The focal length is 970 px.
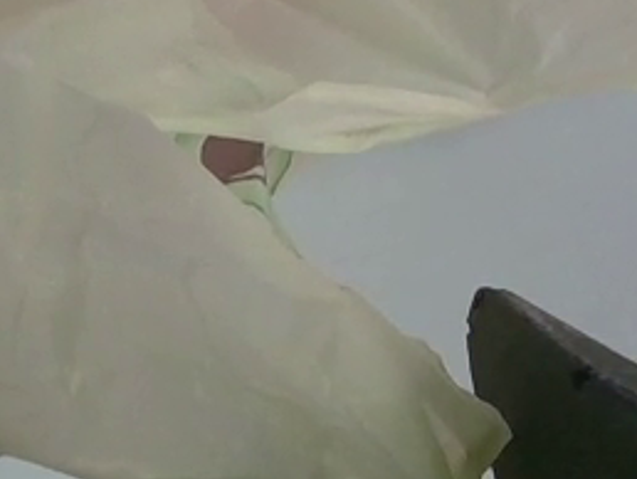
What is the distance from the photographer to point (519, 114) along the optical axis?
1.516 ft

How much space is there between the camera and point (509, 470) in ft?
0.46

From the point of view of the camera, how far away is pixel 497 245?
445 mm

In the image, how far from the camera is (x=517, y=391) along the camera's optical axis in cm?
13.4

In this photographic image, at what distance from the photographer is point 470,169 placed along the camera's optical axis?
1.472 feet

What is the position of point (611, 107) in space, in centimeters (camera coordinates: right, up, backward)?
(13.7, 6.3, -47.5)

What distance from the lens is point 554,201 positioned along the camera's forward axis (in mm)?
456

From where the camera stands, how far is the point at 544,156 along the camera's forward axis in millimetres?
460

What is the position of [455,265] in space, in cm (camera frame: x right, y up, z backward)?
(5.9, -1.1, -43.8)

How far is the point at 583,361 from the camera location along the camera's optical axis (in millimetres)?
120

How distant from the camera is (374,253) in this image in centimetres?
42.9

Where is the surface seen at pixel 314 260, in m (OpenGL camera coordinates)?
(-0.003, -0.009, -0.421)
